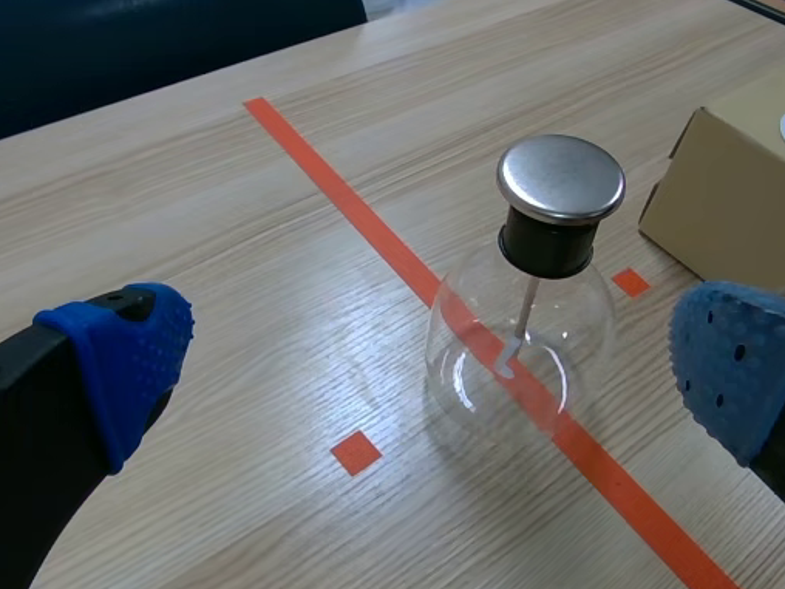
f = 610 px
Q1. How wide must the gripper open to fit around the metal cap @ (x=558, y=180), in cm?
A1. 4.8 cm

